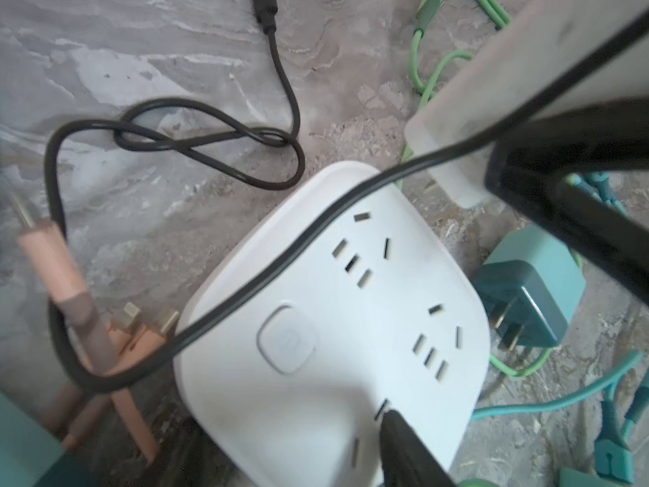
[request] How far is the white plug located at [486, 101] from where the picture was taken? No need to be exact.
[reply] 76 millimeters
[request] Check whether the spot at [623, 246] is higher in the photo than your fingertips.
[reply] Yes
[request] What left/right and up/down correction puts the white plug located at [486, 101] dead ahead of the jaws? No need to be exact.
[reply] Right 47 millimeters; up 82 millimeters
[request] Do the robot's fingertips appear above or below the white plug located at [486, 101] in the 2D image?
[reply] Below
